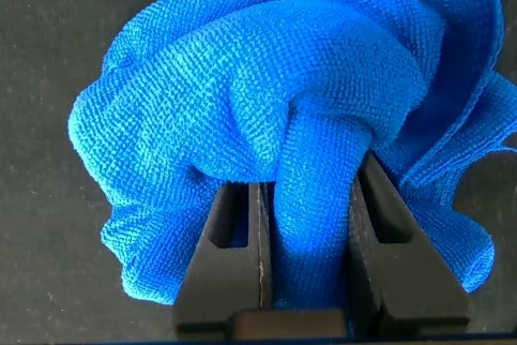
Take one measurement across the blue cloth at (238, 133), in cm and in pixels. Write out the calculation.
Physical span ≈ 12.3 cm
Endpoints: (69, 133), (512, 133)
Span in pixels = 512 - 69 = 443 px
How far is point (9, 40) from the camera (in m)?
0.10
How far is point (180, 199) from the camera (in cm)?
9.5
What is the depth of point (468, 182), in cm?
12.8
